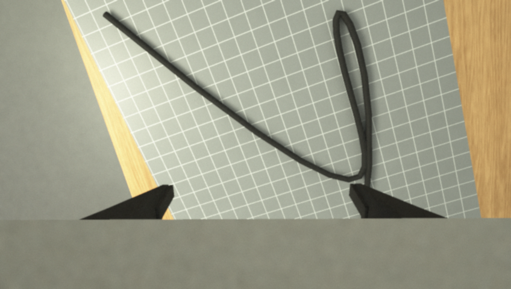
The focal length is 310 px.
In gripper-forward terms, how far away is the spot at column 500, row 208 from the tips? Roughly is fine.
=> 9 inches
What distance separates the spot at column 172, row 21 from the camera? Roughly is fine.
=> 12 inches
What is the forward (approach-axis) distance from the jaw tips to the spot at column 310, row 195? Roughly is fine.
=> 9 inches
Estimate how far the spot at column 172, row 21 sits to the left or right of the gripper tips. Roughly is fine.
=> 4 inches to the left
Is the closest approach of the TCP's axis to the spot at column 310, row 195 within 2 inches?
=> no
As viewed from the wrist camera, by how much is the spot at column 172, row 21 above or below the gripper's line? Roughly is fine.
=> 3 inches up
